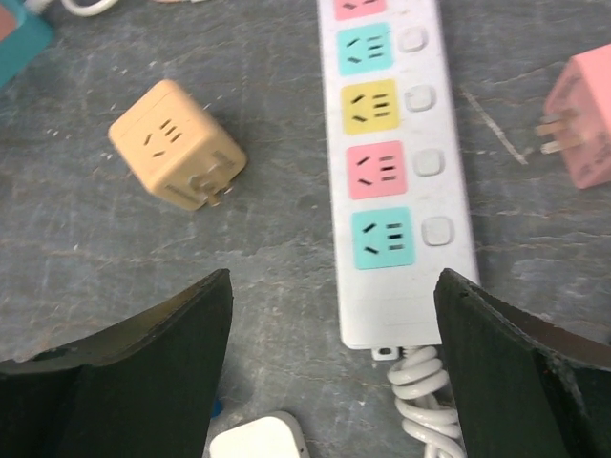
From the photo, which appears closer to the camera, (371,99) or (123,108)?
(371,99)

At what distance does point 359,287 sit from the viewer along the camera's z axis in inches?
9.18

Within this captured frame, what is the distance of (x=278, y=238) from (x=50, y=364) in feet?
0.714

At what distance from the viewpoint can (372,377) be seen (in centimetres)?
24.9

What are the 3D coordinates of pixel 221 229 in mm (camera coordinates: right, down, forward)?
(-59, 0, 299)

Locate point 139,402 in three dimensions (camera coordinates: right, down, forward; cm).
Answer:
(-3.2, 3.3, 8.2)

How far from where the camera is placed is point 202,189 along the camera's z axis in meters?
0.285

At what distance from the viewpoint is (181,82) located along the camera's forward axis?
0.336 meters

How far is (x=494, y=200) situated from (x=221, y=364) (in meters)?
0.196

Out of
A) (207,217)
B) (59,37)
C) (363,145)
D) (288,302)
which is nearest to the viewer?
(363,145)

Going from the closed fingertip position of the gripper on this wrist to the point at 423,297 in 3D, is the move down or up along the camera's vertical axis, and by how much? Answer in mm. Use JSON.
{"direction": "down", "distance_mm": 20}

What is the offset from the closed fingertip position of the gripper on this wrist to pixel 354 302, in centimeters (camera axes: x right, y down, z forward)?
(1.8, 2.5, 8.3)

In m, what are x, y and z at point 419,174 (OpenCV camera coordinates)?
(0.067, -0.032, 0.237)

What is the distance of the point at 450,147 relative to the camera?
0.235 metres

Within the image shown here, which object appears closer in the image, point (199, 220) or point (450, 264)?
point (450, 264)

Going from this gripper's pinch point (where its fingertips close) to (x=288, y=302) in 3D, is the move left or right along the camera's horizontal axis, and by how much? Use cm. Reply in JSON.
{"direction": "left", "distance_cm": 2.1}

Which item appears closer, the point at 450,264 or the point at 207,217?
the point at 450,264

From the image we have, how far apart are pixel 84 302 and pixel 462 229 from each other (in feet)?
0.894

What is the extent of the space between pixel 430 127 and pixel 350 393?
0.169m

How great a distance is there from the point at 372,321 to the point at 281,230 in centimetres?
9.4

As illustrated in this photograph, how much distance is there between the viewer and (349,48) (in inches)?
10.53

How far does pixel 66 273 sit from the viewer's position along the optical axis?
0.327 metres

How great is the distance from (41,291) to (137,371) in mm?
301

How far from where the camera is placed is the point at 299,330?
268 mm

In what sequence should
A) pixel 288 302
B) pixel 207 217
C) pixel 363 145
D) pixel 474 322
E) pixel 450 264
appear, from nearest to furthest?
pixel 474 322 → pixel 450 264 → pixel 363 145 → pixel 288 302 → pixel 207 217

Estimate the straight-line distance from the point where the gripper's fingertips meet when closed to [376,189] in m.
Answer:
0.107

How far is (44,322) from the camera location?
32.3 cm
